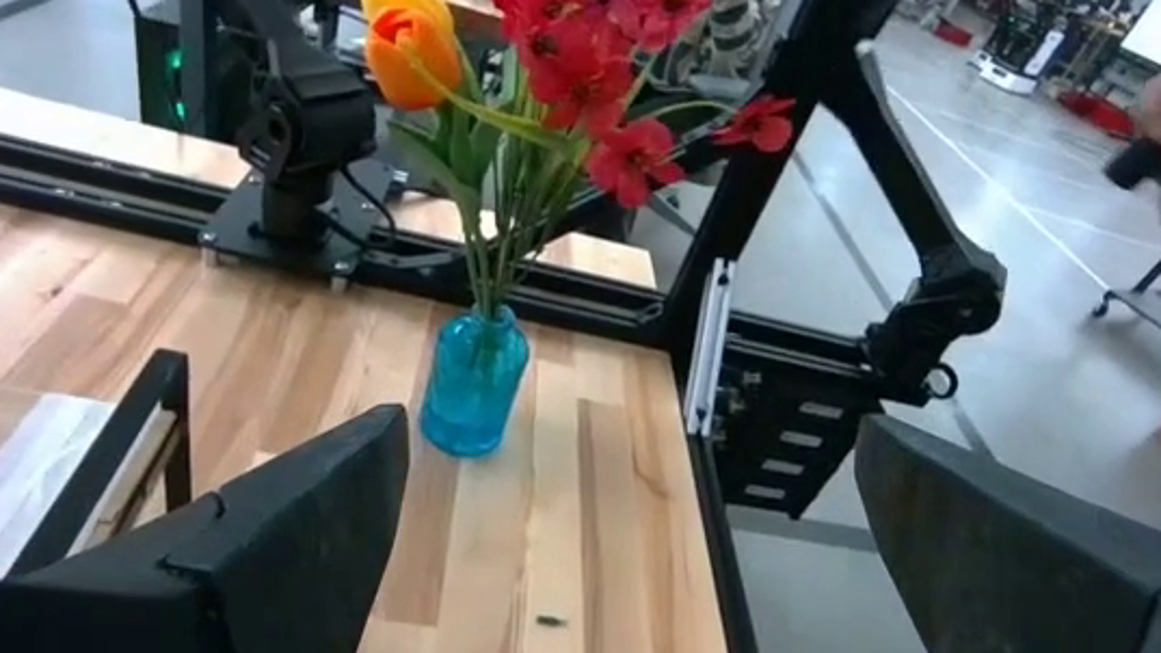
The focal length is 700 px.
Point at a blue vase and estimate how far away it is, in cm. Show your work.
Location: (474, 383)
Edge pixels: (432, 370), (516, 387)
Size in pixels = sqrt((516 - 432)^2 + (387 - 370)^2) = 86 px
Real size: about 5.9 cm
Depth = focal length * real size / size in pixels = 700 * 5.9 / 86 = 48.0 cm
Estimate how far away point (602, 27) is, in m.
0.263
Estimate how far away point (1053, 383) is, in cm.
278.1
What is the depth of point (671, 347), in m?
0.668
